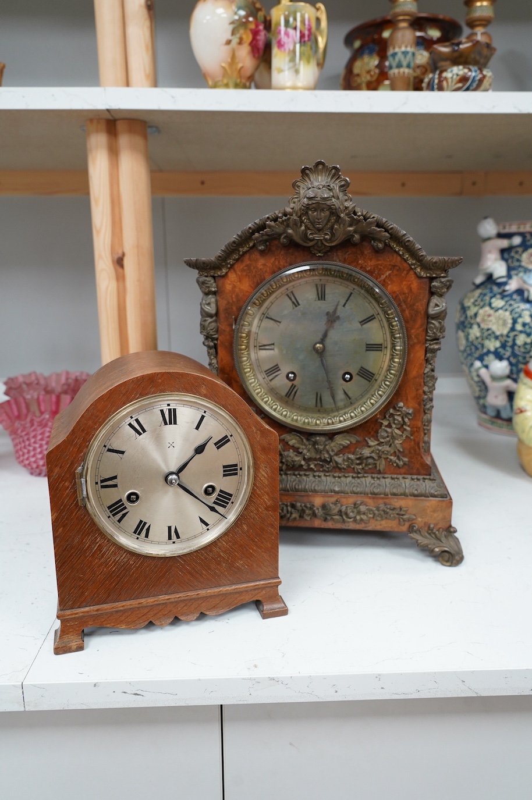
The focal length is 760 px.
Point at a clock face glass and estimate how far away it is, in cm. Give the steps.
Location: (321, 347)
Edges: (234, 341), (405, 351)
Span in pixels = √((405 − 234)² + (351 − 341)²) = 171 px
Actual span ≈ 16.4 cm
Depth = focal length × actual span / span in pixels = 760 × 16.4 / 171 = 72.9 cm
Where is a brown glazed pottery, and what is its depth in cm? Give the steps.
Location: (375, 50)
Edges: (343, 71), (458, 23)
Span in pixels = √((458 − 343)² + (71 − 23)²) = 125 px
Actual span ≈ 15.2 cm
Depth = focal length × actual span / span in pixels = 760 × 15.2 / 125 = 92.4 cm
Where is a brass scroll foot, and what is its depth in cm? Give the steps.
Location: (439, 543)
Edges: (410, 526), (463, 558)
Span in pixels = √((463 − 410)² + (558 − 526)²) = 62 px
Actual span ≈ 6.0 cm
Depth = focal length × actual span / span in pixels = 760 × 6.0 / 62 = 73.5 cm
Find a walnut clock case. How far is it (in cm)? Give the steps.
Location: (335, 359)
Edges: (294, 183), (444, 564)
Span in pixels = √((444 − 294)² + (564 − 183)²) = 409 px
Actual span ≈ 39.1 cm
Depth = focal length × actual span / span in pixels = 760 × 39.1 / 409 = 72.7 cm
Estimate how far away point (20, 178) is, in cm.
107.9
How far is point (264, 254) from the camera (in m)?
0.714
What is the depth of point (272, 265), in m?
0.716
